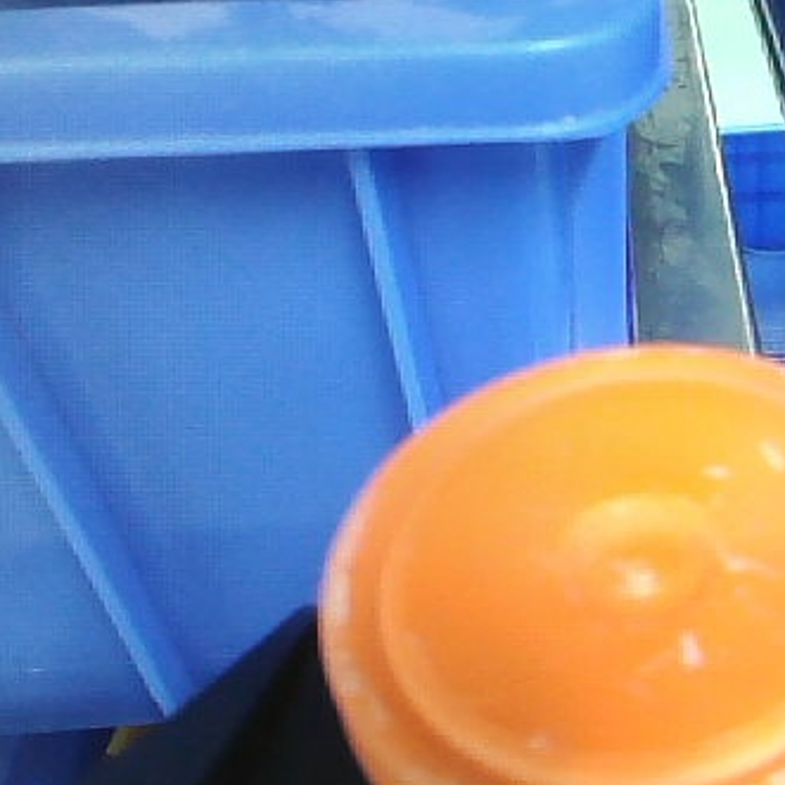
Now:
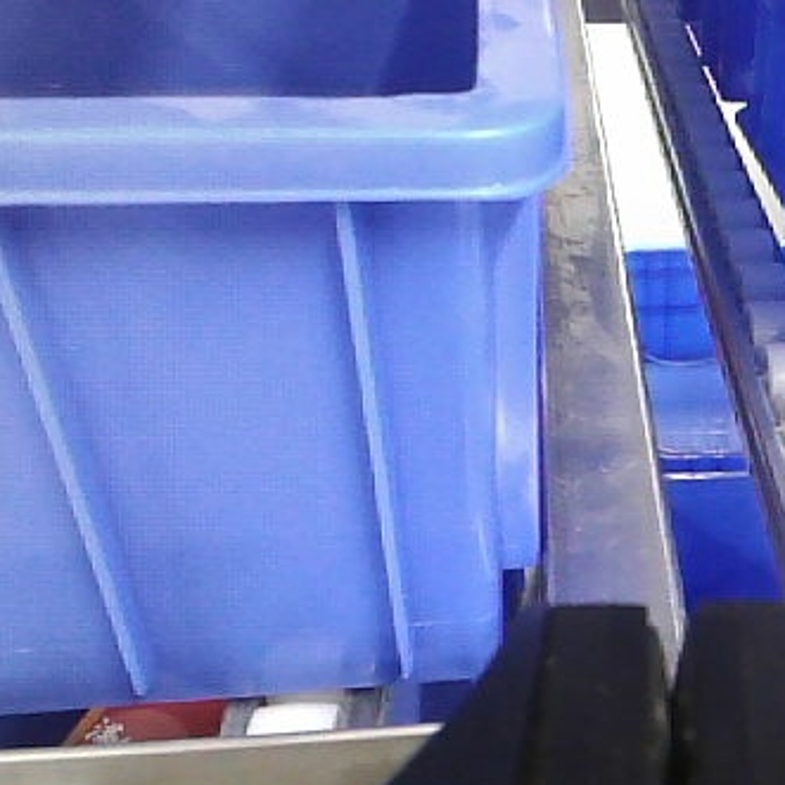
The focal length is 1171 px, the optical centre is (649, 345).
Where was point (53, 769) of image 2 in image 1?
out of view
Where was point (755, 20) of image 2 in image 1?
out of view
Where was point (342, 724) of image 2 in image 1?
hidden
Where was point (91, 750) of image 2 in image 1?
out of view
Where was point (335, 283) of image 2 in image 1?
[360, 250]
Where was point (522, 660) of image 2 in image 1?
on the gripper
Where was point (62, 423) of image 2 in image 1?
[31, 427]
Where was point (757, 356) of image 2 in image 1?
out of view
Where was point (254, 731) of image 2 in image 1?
hidden
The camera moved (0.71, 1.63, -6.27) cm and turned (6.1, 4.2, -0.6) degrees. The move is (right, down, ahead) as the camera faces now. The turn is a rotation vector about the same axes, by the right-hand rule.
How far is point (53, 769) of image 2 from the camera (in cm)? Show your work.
Same point in image 1: out of view, so can't triangulate
Depth by eye ~ 27.8 cm
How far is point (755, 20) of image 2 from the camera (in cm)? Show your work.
Same point in image 1: out of view, so can't triangulate
Depth by eye ~ 62.0 cm
